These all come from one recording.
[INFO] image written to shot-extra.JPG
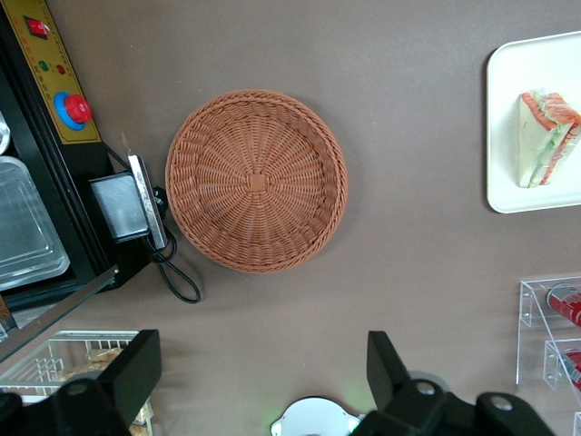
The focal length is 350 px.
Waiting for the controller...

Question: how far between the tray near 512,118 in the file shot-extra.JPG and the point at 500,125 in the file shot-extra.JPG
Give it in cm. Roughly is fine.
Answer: 2

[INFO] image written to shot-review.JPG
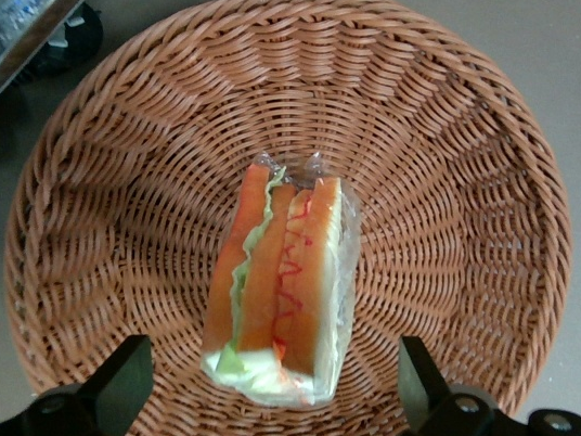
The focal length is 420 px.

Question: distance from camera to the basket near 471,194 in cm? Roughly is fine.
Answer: 25

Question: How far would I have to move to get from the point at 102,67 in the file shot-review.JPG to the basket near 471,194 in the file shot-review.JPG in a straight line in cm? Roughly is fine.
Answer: 21

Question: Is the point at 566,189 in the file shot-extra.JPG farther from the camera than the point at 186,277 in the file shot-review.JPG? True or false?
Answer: True.

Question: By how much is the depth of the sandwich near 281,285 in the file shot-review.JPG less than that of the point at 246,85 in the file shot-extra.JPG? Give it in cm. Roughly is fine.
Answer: 41

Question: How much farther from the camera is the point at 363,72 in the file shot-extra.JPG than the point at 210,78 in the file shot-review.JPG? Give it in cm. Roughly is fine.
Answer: 33

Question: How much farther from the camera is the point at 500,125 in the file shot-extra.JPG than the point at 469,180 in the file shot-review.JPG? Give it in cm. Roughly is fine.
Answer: 31

